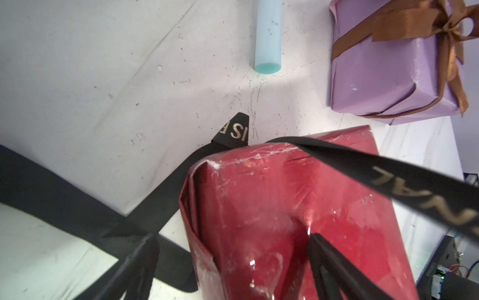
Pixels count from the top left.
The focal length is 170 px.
Which way, up or down in the wrist camera picture, should the jaws move so they point straight at the small lilac box located at (x=389, y=73)?
up
Find the depth of the small lilac box located at (x=389, y=73). In centimetres, please. Just the number.
16.1
Is the small lilac box located at (x=389, y=73) leftward or rightward of the gripper?
right
